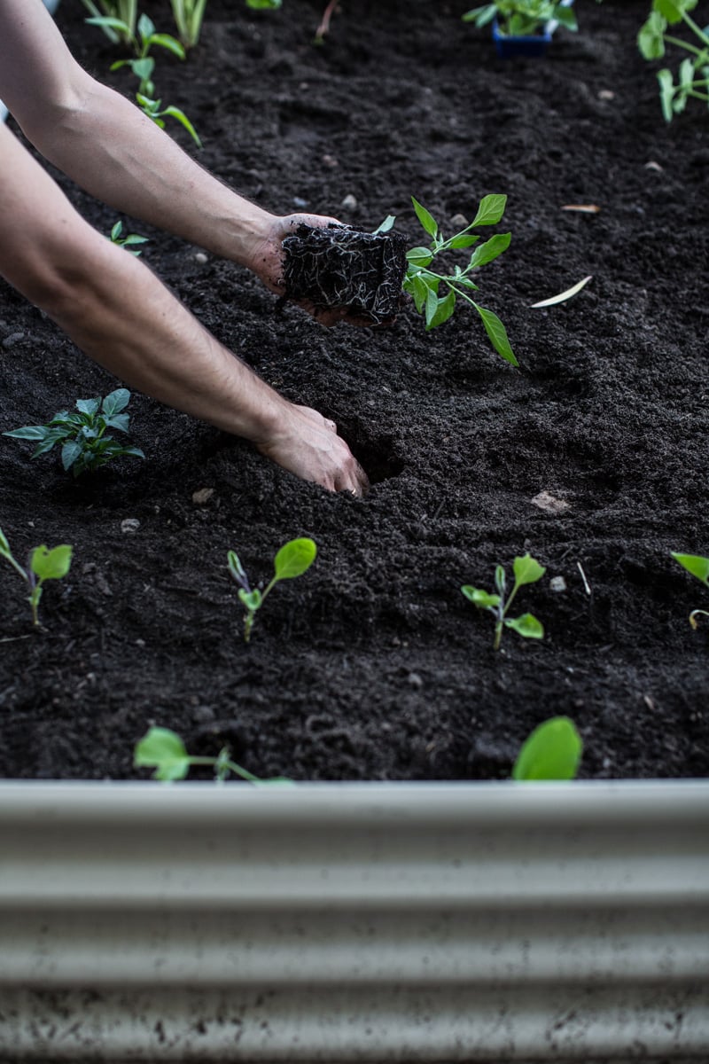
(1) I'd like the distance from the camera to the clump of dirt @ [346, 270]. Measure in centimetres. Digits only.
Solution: 120.7
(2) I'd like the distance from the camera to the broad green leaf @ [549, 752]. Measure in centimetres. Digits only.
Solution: 85.3
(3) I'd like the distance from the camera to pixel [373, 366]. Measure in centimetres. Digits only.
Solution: 134.8
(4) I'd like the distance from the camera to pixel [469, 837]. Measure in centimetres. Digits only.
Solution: 81.9
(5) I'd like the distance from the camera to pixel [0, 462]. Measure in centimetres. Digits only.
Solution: 122.9
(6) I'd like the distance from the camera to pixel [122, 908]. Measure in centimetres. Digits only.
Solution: 82.5
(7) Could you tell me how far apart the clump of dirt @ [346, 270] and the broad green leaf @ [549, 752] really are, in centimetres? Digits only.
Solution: 50.7
